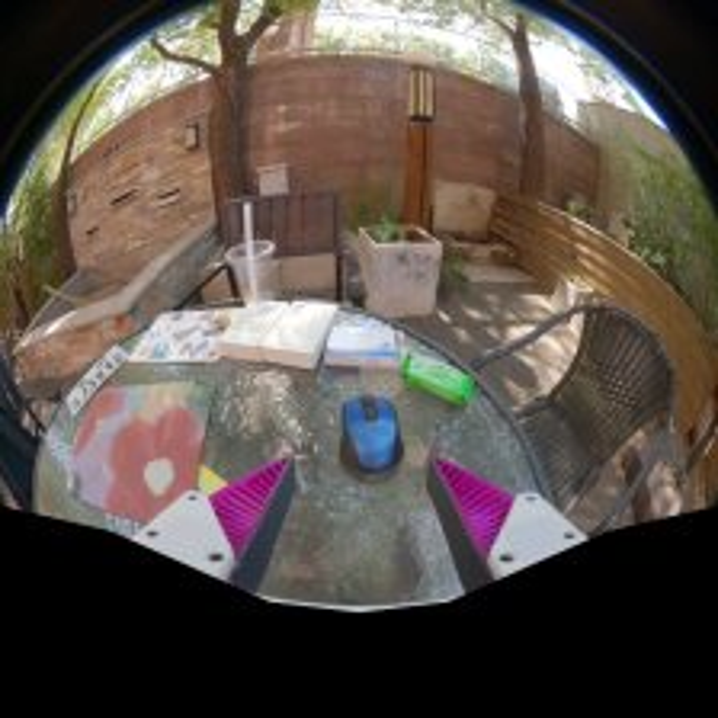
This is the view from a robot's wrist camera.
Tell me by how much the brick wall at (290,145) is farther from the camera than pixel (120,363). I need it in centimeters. 196.0
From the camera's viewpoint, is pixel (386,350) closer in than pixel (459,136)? yes
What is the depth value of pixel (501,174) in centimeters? 273.9
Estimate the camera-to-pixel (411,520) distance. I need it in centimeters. 21.7
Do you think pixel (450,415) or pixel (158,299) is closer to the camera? pixel (450,415)
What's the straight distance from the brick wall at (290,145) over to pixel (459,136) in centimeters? 200.4
